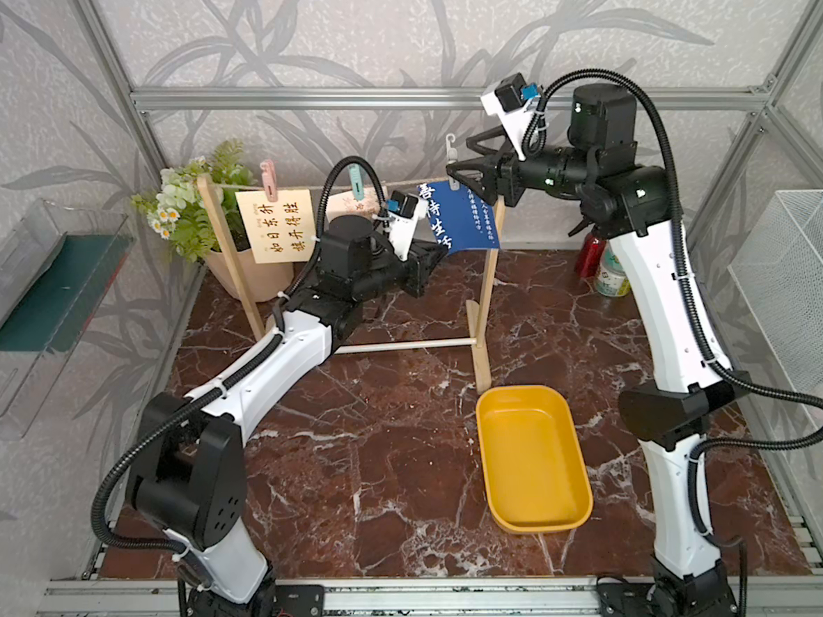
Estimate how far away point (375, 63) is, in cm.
93.1
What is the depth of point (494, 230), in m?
0.773
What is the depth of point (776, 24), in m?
0.877
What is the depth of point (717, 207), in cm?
113.6
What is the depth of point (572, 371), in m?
1.017
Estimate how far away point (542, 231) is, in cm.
124.6
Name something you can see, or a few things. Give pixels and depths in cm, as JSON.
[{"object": "yellow plastic tray", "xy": [531, 424], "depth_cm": 94.5}]
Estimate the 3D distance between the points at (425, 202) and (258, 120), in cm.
48.8
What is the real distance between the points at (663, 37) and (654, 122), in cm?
46.3
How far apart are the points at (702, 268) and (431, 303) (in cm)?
66.4
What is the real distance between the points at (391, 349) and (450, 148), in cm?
50.0
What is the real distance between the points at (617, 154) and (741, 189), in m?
0.694
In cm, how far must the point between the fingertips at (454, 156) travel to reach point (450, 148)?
1.2
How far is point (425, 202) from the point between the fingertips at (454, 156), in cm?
7.6
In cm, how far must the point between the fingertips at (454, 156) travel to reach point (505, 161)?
9.6
